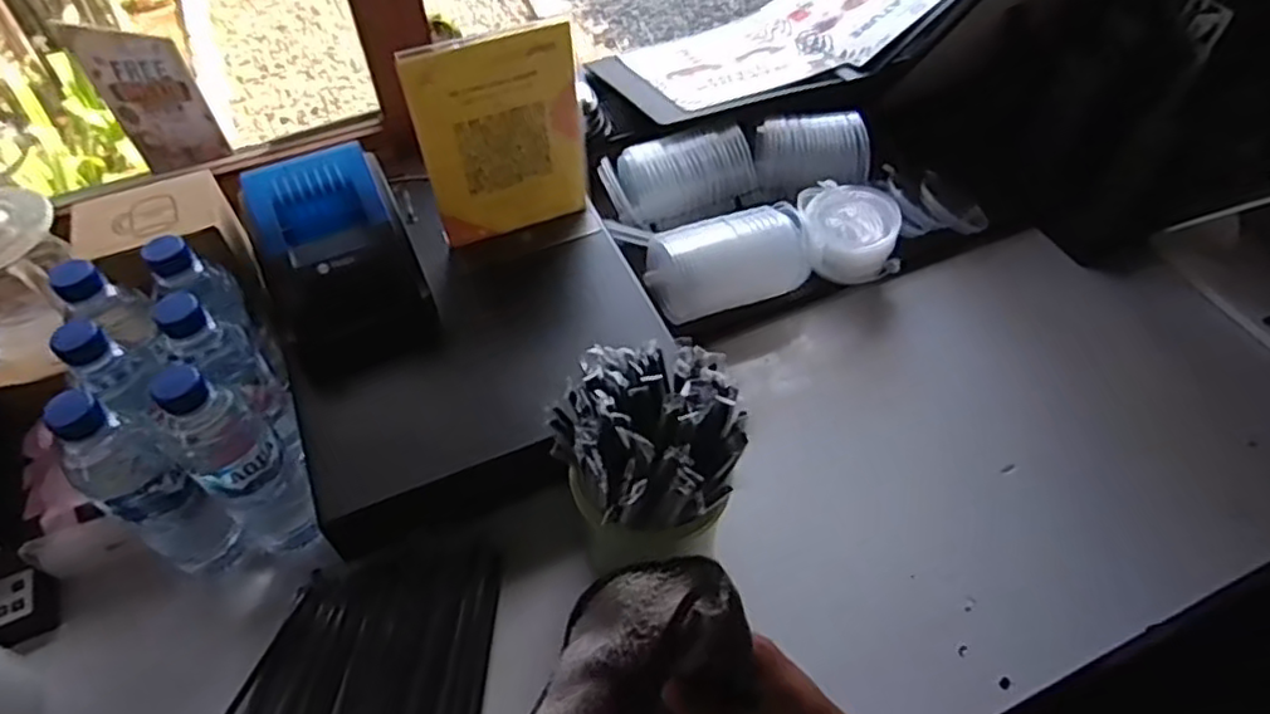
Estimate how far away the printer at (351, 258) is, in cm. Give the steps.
Endpoints: (298, 156), (377, 359)
Actual span ≈ 19.7 cm
Span in pixels = √((377 - 298)² + (359 - 156)²) = 218 px
Focal length ≈ 760 px
Depth = focal length × actual span / span in pixels = 760 × 19.7 / 218 = 68.7 cm
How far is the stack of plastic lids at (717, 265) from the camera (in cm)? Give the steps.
Endpoints: (645, 285), (805, 239)
Actual span ≈ 17.8 cm
Span in pixels = √((805 - 645)² + (285 - 239)²) = 166 px
Depth = focal length × actual span / span in pixels = 760 × 17.8 / 166 = 81.5 cm
